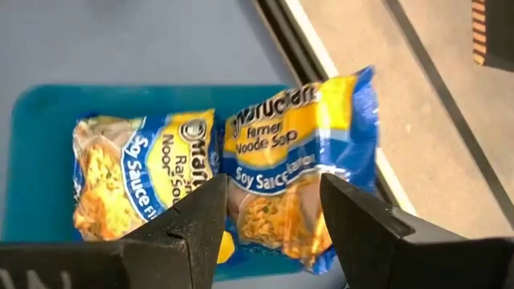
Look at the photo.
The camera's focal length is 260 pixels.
the blue bin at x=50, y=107 fingertip range:
16.1 centimeters
the blue-and-yellow noodle packet at x=303, y=135 fingertip range:
4.4 centimeters
